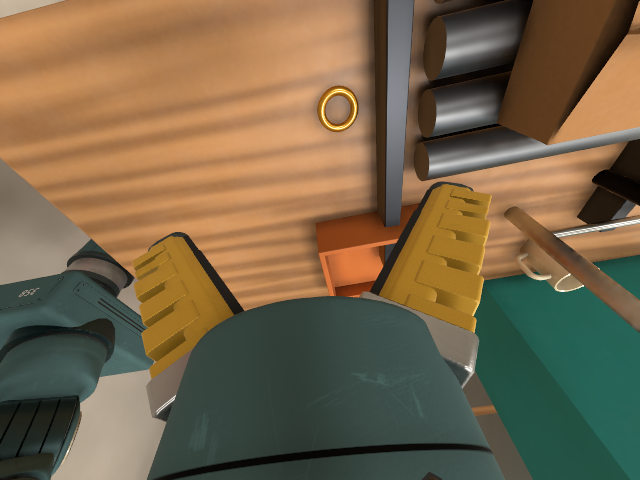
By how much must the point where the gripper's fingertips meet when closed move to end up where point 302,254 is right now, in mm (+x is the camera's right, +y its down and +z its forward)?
(-35, 37, 407)

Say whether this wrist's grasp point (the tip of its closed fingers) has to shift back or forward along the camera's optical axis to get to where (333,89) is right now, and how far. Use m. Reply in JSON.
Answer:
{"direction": "forward", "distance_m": 0.192}

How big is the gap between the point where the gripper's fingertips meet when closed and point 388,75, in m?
0.25

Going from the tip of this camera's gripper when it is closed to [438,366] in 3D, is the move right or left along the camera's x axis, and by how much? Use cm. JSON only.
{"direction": "right", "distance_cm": 2.8}

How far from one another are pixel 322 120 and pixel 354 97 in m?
0.05

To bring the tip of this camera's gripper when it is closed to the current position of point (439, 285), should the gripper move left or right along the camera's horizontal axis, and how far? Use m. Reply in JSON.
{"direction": "right", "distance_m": 0.038}

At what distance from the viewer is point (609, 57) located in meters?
0.19

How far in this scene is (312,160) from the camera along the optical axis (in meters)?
0.38

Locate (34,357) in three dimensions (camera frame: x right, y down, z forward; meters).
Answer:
(-0.498, 0.205, 0.402)

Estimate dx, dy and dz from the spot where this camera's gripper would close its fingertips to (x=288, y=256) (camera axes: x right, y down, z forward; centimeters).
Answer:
(-6.7, 4.2, 40.8)

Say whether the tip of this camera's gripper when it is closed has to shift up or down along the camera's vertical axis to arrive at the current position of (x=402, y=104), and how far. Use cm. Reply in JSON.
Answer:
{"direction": "up", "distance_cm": 16.6}

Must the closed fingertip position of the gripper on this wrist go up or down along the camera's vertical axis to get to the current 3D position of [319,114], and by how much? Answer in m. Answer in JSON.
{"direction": "up", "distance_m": 0.175}

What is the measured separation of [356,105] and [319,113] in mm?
53

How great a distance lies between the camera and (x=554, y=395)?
465mm

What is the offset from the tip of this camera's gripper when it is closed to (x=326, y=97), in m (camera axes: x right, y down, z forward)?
(0.014, -0.191, 0.197)

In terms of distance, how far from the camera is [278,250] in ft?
1.68

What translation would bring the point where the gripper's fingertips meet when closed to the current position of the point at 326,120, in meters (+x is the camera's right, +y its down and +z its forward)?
(0.015, -0.170, 0.217)

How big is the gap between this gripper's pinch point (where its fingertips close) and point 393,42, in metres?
0.26

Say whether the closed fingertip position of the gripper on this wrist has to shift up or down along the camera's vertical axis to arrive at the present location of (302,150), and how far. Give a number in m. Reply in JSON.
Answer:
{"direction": "up", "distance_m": 0.140}

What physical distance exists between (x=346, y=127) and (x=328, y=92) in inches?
2.07
